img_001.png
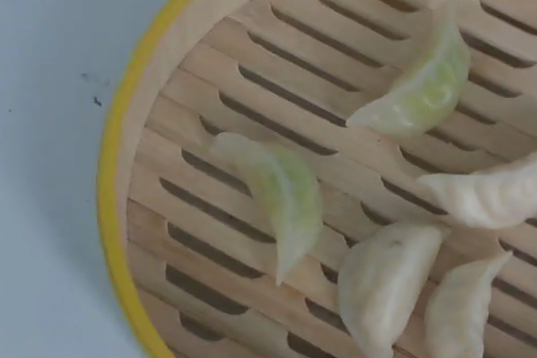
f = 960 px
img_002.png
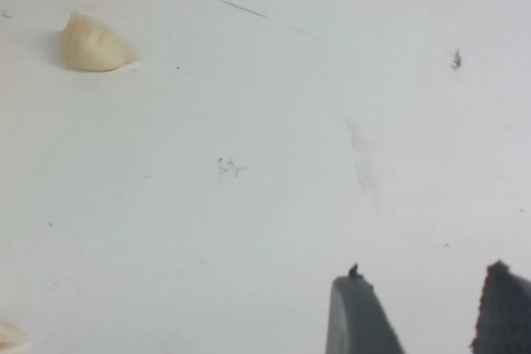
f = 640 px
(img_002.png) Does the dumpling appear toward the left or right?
left
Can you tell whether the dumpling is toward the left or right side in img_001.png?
right
